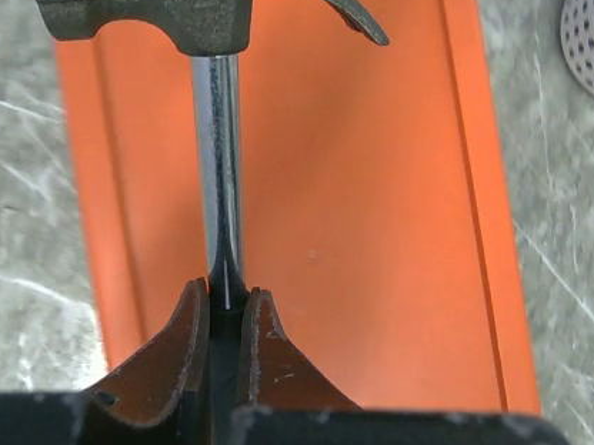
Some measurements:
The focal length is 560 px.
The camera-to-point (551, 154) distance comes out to 39.3 cm.
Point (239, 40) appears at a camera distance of 10.9 cm.
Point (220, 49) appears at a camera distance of 10.8 cm.
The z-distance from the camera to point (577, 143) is 39.6 cm.
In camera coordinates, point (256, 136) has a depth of 21.1 cm.
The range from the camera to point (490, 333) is 22.6 cm.
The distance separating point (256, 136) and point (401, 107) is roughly 5.8 cm.
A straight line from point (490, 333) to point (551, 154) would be 21.3 cm long.
